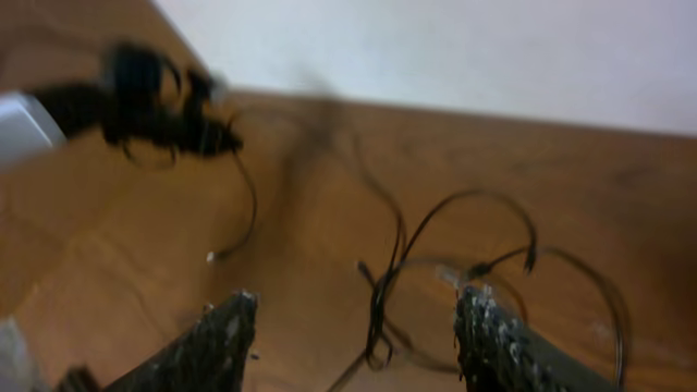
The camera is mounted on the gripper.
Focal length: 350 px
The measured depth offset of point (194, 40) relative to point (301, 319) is 471mm.
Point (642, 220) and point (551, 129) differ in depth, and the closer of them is point (642, 220).
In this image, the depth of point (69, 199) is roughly 891mm.
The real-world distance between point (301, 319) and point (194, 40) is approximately 862mm.
